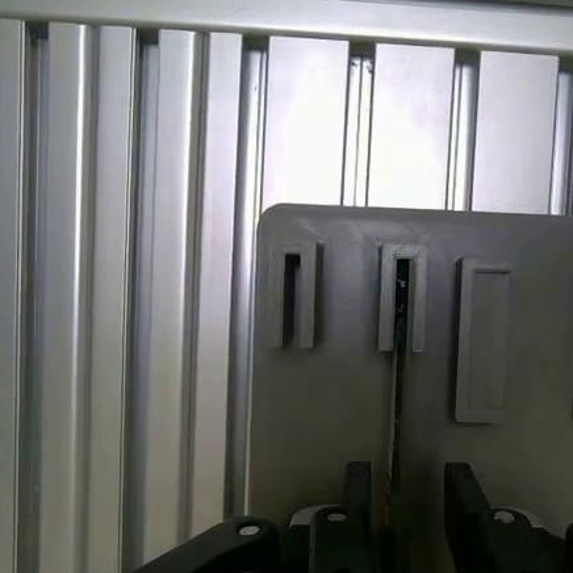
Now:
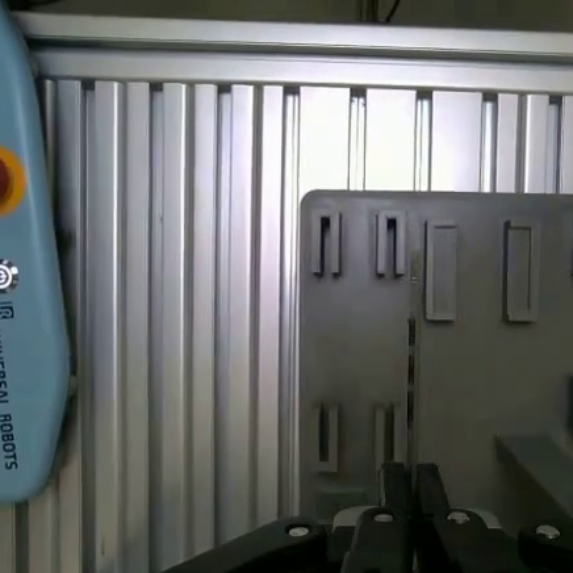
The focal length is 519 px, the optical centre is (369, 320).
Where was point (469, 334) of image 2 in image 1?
[521, 439]
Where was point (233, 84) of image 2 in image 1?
[161, 28]
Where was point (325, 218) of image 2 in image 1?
[292, 256]
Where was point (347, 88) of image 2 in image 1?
[345, 42]
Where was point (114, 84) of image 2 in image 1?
out of view
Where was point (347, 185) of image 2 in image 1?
[340, 192]
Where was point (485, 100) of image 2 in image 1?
[562, 68]
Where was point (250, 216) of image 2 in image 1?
[184, 237]
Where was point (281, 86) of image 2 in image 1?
[240, 34]
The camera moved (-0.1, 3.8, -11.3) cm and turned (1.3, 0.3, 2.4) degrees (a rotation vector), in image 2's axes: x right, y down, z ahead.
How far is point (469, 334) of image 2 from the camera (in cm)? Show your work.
In image 1: (521, 439)
Lens distortion: small
Without the rotation = (521, 439) rotated by (-1.3, -0.3, -2.4) degrees = (524, 445)
Disparity in y = 445 - 334 = 111 px
Pixels from centre = 445 - 320 = 125 px
Depth = (focal length · move down - pixels from centre · move ahead) / disparity = (519 · 3.8 - 125 · (-11.3)) / 111 = (1972.2 - (-1412.5)) / 111 = 3384.7 / 111 = 30.5 cm
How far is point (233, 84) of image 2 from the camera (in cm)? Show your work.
In image 1: (161, 28)
Lens distortion: small
Without the rotation = (161, 28) rotated by (-1.3, -0.3, -2.4) degrees = (149, 52)
Disparity in x = 149 - 233 = -84 px
Pixels from centre = 149 - 369 = -220 px
Depth = (focal length · move right - pixels from centre · move ahead) / disparity = (519 · (-0.1) - (-220) · (-11.3)) / (-84) = (-51.9 - 2486) / (-84) = -2537.9 / (-84) = 30.2 cm
